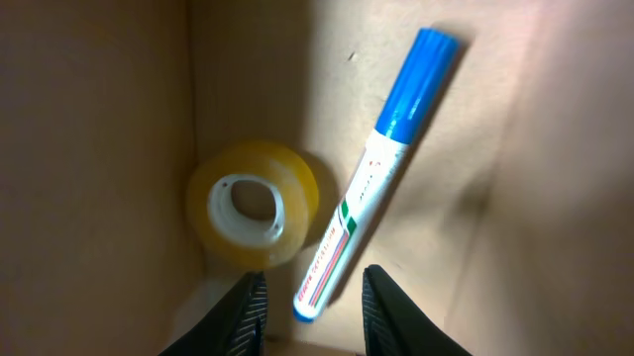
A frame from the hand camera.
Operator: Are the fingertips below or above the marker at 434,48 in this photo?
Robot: In the photo, the fingertips are below the marker at 434,48.
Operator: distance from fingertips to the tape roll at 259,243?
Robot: roughly 6.3 centimetres
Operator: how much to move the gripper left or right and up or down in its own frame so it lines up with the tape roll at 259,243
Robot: You'd move 2.6 centimetres left and 2.1 centimetres down.
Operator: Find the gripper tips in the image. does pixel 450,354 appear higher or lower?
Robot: In the image, pixel 450,354 appears lower than the gripper tips.
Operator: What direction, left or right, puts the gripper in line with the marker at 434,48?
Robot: Should be right.
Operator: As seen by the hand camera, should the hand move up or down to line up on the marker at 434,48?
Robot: Nudge it up.
